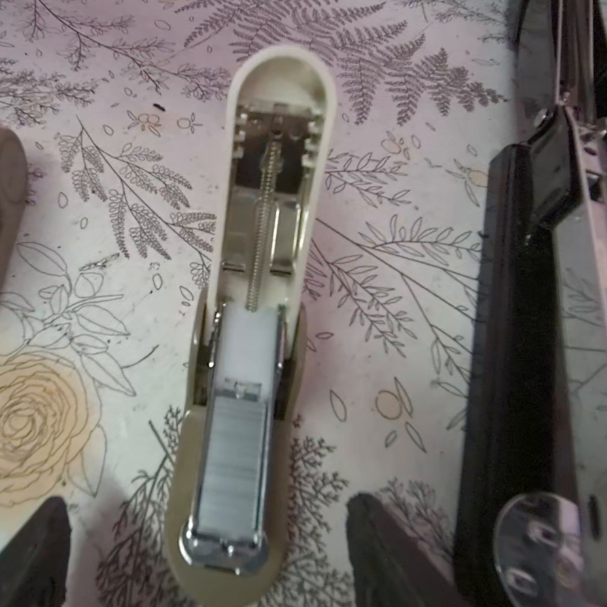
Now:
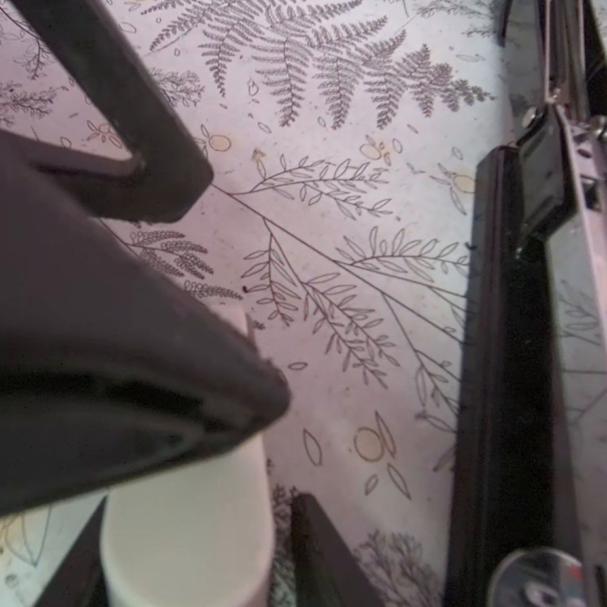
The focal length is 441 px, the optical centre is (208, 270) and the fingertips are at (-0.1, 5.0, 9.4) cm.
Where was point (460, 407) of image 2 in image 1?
[471, 375]
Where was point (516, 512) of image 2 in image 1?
[519, 464]
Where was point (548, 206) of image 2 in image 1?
[555, 197]
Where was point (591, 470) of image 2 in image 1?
[588, 434]
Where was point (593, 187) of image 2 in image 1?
[597, 181]
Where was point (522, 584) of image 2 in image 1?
[524, 522]
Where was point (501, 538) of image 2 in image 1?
[506, 485]
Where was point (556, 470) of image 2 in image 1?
[558, 430]
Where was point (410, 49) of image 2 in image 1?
[428, 52]
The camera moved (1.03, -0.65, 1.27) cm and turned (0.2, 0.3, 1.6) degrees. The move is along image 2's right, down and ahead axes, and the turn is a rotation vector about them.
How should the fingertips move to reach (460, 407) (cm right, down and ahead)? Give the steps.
In image 1: (471, 375)
Lens distortion: small
Corrected for the turn = (471, 375) rotated by (-0.2, -0.3, -1.6) degrees = (471, 369)
Parallax in y = 369 - 407 = -38 px
Pixels from centre = 369 - 270 = 99 px
Depth = (focal length * move down - pixels from centre * move ahead) / parallax = (441 * (-0.65) - 99 * 1.27) / (-38) = (-286.65 - 125.73) / (-38) = -412.38 / (-38) = 10.9 cm
Right of the camera: about 6.2 cm
Down from the camera: about 3.2 cm
Offset = (right, down, depth) - fingertips = (6.2, 3.2, 10.9) - (-0.1, 5.0, 9.4) = (6.3, -1.8, 1.5) cm
If I closed now, would that point be between the fingertips? no
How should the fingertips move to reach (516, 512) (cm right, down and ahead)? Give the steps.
In image 1: (519, 464)
Lens distortion: small
Corrected for the turn = (519, 464) rotated by (-0.2, -0.3, -1.6) degrees = (521, 456)
Parallax in y = 456 - 512 = -56 px
Pixels from centre = 456 - 270 = 186 px
Depth = (focal length * move down - pixels from centre * move ahead) / parallax = (441 * (-0.65) - 186 * 1.27) / (-56) = (-286.65 - 236.22) / (-56) = -522.87 / (-56) = 9.3 cm
Right of the camera: about 6.5 cm
Down from the camera: about 4.8 cm
Offset = (right, down, depth) - fingertips = (6.5, 4.8, 9.3) - (-0.1, 5.0, 9.4) = (6.6, -0.2, -0.1) cm
If I closed now, would that point be between the fingertips? no
